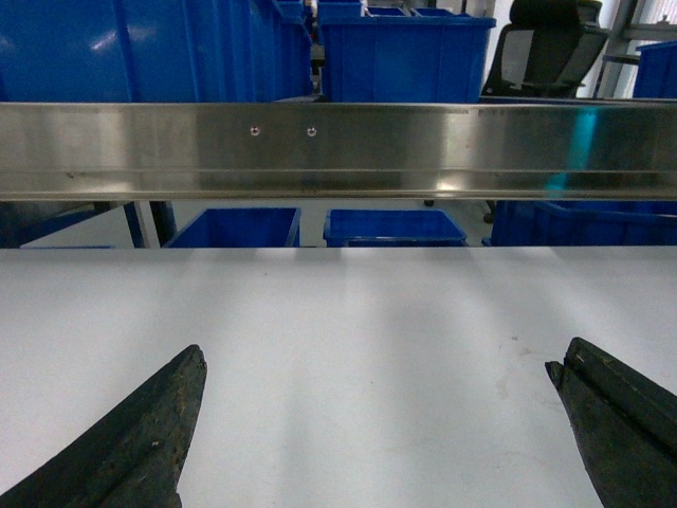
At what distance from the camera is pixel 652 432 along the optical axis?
76 mm

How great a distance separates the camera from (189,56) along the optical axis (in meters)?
0.395

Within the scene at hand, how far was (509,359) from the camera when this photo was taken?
0.376 meters

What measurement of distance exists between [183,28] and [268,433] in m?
0.359

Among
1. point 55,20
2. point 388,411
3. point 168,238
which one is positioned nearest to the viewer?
point 388,411

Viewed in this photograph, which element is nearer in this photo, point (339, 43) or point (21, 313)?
point (21, 313)

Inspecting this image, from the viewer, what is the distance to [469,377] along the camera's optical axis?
1.170 ft

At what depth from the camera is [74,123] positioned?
409 mm

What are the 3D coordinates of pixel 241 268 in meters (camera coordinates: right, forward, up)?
(-0.124, 0.496, -0.002)

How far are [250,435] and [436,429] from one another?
0.438ft

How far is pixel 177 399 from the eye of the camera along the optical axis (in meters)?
0.084

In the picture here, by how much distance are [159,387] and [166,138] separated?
1.302ft

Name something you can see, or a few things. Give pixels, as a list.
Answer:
- black office chair (545,48)

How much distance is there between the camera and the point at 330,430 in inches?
12.19

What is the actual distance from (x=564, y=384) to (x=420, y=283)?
1.241 feet

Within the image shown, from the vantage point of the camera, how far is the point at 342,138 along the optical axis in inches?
17.09

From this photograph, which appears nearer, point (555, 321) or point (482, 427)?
point (482, 427)

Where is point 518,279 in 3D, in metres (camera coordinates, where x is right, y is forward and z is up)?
(0.192, 0.486, -0.015)
